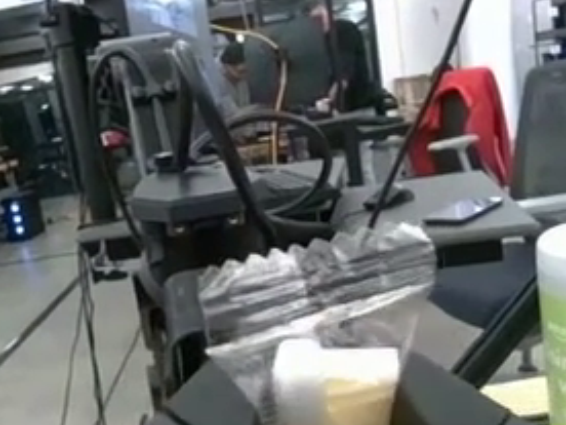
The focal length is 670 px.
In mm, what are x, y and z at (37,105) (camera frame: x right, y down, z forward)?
(-2259, -977, 6033)

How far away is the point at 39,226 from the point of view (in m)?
6.30

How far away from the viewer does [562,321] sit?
432 mm

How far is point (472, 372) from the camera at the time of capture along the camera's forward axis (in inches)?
20.37

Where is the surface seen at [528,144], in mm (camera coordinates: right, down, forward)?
(824, -226, 2291)

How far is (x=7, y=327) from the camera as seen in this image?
4.13 metres

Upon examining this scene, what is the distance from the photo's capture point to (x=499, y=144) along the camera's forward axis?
343.3 centimetres

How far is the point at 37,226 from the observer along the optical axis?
246.83 inches

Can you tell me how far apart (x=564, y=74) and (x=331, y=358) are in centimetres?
233.1

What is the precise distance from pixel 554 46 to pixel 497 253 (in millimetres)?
5073

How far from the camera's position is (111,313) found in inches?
158.23

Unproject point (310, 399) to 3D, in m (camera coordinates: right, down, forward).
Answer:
(0.003, 0.023, 0.083)

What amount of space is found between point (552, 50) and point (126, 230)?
5.22 m

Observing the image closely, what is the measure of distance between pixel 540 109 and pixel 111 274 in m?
1.62

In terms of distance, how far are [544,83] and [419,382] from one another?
239.0cm

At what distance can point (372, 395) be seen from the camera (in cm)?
8.5

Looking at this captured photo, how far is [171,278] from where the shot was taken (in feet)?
0.97
